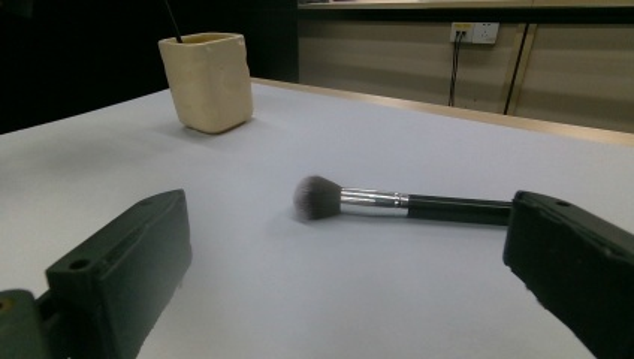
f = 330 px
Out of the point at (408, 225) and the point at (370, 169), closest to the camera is the point at (408, 225).
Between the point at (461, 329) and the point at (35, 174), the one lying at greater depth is the point at (35, 174).
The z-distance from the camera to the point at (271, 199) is 10.9 inches.
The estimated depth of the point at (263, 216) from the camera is 10.2 inches.
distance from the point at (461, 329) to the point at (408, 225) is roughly 3.4 inches
